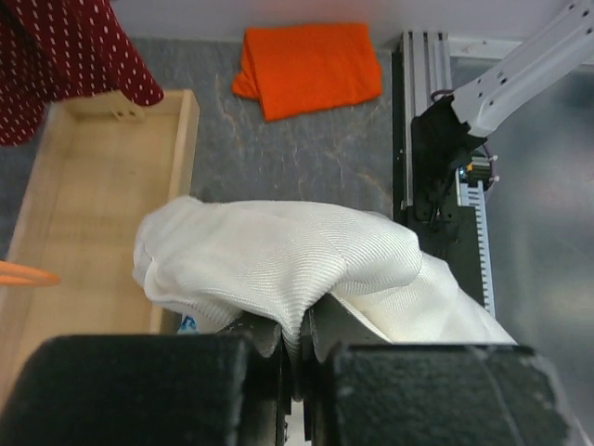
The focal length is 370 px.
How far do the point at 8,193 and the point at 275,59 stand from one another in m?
0.522

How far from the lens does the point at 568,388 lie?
50.4 cm

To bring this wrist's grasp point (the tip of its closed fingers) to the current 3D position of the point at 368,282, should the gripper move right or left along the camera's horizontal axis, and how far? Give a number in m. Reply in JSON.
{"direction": "right", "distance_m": 0.024}

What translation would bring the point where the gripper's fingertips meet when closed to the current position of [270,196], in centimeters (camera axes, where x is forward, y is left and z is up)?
(46.0, 5.1, 6.5)

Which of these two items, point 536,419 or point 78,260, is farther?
point 78,260

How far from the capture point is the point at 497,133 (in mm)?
651

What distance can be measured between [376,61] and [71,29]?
500 mm

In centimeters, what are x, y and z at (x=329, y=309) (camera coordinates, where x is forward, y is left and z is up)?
(9.5, -0.7, -2.2)

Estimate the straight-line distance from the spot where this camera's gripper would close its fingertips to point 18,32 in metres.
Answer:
0.412

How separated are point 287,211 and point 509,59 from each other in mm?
443

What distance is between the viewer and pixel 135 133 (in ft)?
2.113

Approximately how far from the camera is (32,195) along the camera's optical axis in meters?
0.560

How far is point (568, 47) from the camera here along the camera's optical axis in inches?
15.04

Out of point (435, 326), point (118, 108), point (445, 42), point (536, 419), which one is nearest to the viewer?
point (536, 419)

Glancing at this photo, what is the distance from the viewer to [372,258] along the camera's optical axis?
0.116 metres

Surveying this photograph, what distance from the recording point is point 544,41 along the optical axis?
1.313 ft

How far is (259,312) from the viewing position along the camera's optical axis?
0.091 m

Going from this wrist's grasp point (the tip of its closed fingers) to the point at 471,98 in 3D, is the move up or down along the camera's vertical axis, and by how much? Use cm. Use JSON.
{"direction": "up", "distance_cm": 18.1}

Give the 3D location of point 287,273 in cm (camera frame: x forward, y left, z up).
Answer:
(9.9, 0.4, -1.3)

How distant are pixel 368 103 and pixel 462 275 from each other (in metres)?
0.347

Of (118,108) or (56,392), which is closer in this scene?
(56,392)

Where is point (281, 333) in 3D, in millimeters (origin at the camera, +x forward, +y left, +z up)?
(84, 5, -25)

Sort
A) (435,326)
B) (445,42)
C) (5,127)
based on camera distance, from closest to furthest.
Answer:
1. (435,326)
2. (5,127)
3. (445,42)

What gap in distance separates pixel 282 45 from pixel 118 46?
39.3cm

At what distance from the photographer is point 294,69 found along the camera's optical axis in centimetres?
67.4

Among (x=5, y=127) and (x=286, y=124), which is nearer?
(x=5, y=127)

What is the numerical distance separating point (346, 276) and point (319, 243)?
13 mm
